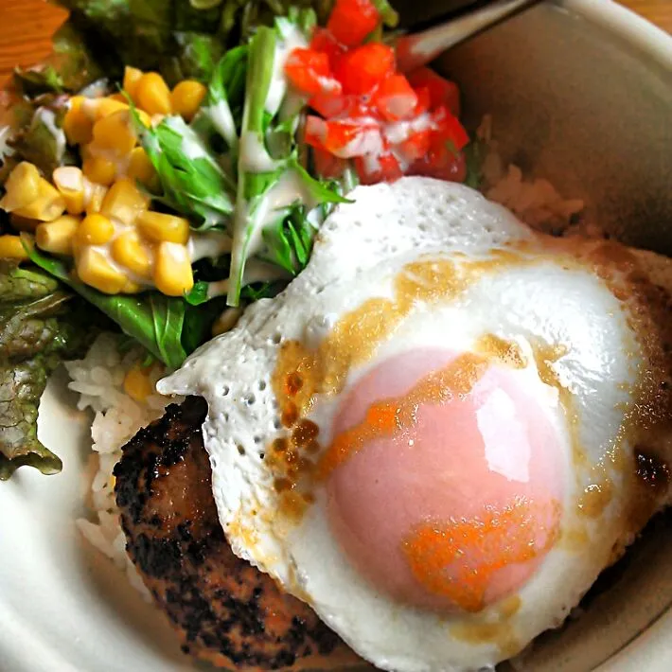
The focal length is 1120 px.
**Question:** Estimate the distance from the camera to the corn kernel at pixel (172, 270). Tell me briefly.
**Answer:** Roughly 19.5 cm from the viewpoint.

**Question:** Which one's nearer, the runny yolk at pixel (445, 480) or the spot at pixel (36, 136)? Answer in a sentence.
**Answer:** I'd say the runny yolk at pixel (445, 480).

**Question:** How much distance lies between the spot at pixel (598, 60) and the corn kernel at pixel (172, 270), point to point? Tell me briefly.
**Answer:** About 8.5 cm apart.

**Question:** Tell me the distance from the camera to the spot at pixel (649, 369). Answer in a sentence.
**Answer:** Its depth is about 18.3 cm.

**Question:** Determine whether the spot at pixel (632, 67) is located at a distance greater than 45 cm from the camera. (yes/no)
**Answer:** No.

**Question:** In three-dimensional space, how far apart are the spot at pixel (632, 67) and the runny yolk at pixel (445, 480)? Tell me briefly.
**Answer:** Close to 8.1 cm.

